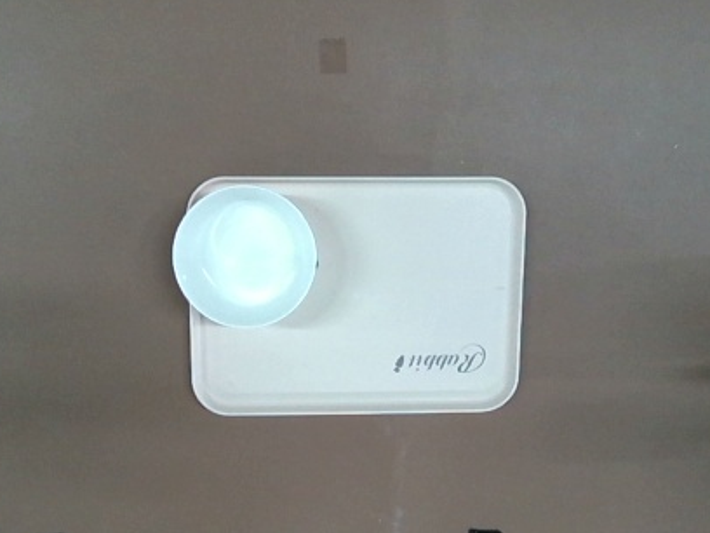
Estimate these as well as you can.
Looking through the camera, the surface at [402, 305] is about 24.9 in away.
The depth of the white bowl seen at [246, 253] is 23.3 in.
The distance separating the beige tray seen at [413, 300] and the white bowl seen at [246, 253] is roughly 6.3 in.
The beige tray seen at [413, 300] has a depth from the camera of 24.9 in.
